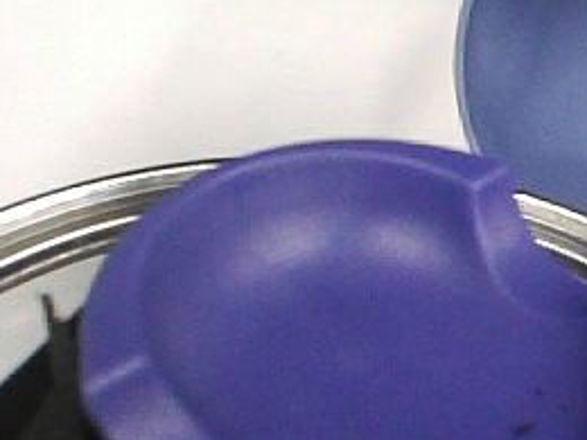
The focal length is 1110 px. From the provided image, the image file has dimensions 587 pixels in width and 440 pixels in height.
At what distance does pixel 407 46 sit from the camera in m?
0.53

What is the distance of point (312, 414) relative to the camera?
0.346 ft

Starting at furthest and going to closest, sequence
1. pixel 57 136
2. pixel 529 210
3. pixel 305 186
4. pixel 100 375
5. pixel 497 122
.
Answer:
pixel 57 136 → pixel 497 122 → pixel 529 210 → pixel 305 186 → pixel 100 375

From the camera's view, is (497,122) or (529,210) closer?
(529,210)

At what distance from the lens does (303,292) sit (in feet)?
0.37

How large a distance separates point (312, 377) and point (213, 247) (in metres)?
0.02

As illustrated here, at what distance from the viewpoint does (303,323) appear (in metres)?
0.11

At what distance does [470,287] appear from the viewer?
4.44 inches

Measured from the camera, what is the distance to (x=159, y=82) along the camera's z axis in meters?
0.51

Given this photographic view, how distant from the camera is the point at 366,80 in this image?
0.54 meters

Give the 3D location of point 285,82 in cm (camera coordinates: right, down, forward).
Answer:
(-0.4, -6.5, 52.5)

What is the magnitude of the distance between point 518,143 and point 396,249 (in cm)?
25.5

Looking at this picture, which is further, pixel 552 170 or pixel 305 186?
pixel 552 170

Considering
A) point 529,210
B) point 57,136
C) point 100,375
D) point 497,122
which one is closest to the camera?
point 100,375

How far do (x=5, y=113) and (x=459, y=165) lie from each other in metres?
0.41

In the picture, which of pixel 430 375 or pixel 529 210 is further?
pixel 529 210

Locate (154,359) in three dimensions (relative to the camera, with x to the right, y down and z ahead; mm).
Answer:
(-11, 11, 97)

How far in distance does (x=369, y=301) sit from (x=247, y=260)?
0.01 metres

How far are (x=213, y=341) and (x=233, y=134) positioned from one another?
16.75 inches

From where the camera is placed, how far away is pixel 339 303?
11.3cm

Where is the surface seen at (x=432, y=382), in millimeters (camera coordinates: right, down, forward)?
(13, 15, 107)

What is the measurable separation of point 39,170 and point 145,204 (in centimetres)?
32.8

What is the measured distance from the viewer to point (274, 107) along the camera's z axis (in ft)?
1.74
